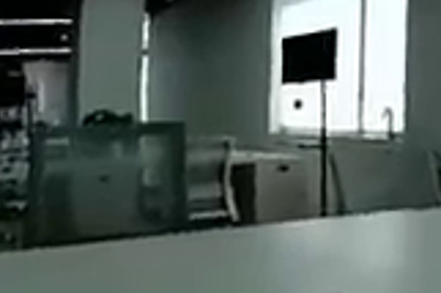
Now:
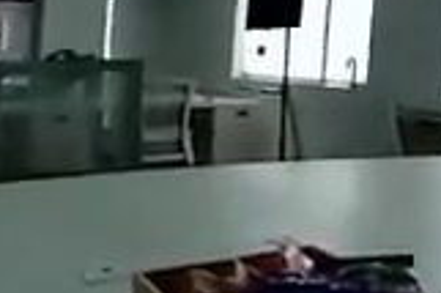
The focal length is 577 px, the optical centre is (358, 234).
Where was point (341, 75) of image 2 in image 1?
[377, 125]
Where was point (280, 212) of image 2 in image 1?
[331, 269]
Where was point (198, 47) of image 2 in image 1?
[234, 103]
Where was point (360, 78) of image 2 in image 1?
[397, 127]
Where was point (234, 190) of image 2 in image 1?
[284, 249]
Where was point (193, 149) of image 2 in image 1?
[235, 205]
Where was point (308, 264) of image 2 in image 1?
out of view
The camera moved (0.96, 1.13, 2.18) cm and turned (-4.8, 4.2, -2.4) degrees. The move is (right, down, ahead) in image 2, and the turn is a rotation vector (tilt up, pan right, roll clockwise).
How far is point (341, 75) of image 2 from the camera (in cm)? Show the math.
In image 1: (377, 125)
Lens distortion: too large to triangulate
Depth by eye ≈ 370.2 cm
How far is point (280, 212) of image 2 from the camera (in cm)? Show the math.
In image 1: (331, 269)
Lens distortion: small
Without the rotation = (331, 269) rotated by (4.8, -4.2, 2.4) degrees = (288, 219)
Parallax in x = 288 − 280 = 8 px, too small to triangulate
Depth by eye ≈ 92.5 cm
